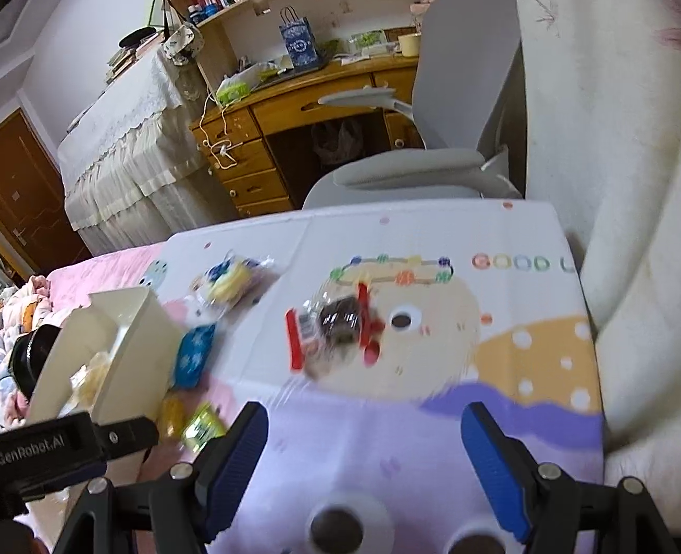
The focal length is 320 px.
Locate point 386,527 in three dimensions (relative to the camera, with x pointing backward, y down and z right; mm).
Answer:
(-166, 168, 29)

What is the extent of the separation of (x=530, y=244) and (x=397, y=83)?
85.5 centimetres

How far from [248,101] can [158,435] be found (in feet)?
4.078

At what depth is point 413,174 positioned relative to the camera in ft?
1.423

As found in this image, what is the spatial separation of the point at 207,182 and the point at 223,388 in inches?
55.70

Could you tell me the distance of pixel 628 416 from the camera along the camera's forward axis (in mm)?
141

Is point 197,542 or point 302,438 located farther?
point 302,438

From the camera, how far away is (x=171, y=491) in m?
0.059

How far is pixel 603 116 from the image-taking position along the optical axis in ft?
0.667

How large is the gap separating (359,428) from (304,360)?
0.279ft

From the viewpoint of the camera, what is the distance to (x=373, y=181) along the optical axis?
17.20 inches

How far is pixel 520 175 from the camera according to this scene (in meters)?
0.537

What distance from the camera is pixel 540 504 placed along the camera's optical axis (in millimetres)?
52

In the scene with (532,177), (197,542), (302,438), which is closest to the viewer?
(197,542)

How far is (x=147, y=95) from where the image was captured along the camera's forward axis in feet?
3.805

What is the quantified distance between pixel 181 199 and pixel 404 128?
3.534ft

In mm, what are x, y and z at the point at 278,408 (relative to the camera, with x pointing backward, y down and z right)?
(-257, 113, -56)

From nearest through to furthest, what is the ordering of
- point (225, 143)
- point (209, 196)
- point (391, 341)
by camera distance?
point (391, 341), point (225, 143), point (209, 196)

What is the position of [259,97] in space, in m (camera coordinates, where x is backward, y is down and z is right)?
(-1.062, -0.697, -0.318)

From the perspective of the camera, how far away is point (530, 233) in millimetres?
305

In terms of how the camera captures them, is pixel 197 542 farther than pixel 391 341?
No

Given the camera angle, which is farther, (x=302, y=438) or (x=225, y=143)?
(x=225, y=143)

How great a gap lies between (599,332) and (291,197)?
53.70 inches
